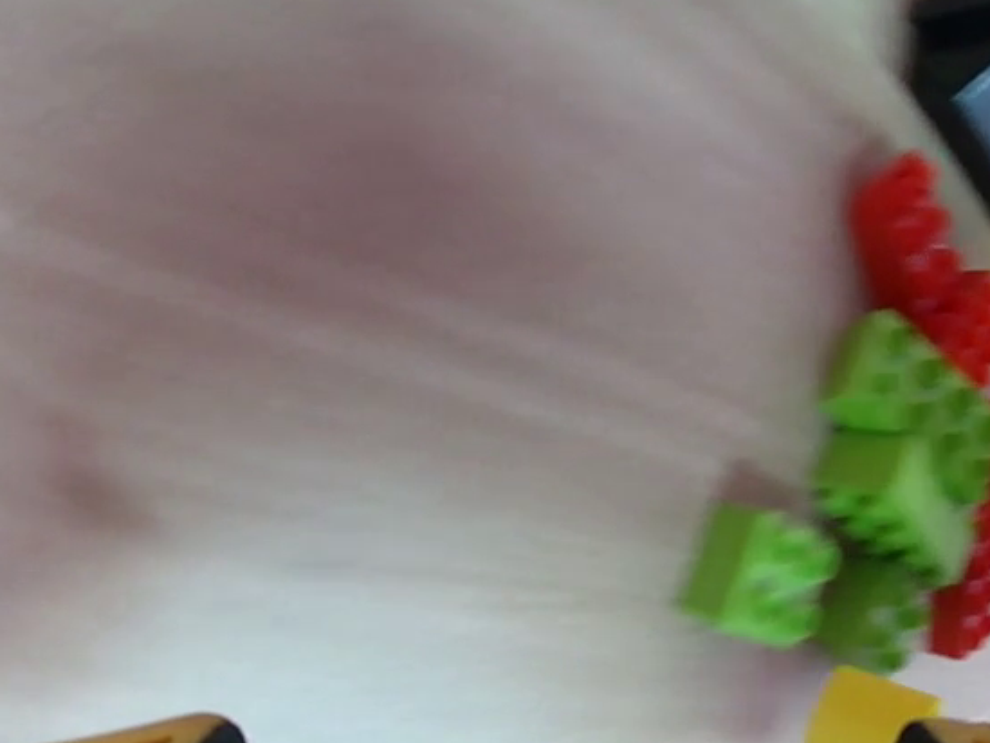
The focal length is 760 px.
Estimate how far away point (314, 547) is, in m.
0.14
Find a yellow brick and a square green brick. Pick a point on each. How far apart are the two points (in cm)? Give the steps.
Yellow brick: pixel (850, 736), depth: about 16.6 cm
Square green brick: pixel (758, 574), depth: about 18.2 cm
Offset in the image plane: about 4.7 cm
Depth offset = 18.2 - 16.6 = 1.6 cm
Straight-line distance = sqrt(offset in the image plane^2 + depth offset^2) = sqrt(4.7^2 + 1.6^2) = 5.0 cm
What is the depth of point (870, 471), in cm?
20.6
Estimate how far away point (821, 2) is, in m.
0.22
